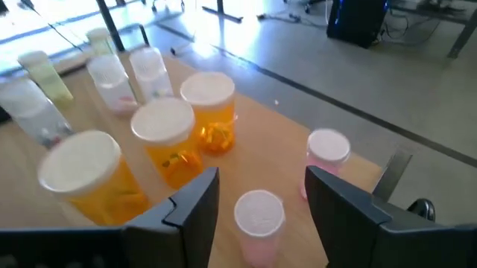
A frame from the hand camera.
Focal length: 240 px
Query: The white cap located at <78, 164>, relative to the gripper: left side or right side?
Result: Left
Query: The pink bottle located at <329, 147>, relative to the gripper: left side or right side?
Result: Right
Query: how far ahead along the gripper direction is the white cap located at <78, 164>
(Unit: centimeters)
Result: 3.2 centimeters
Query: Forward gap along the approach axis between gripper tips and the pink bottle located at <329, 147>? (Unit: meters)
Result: 0.048 meters
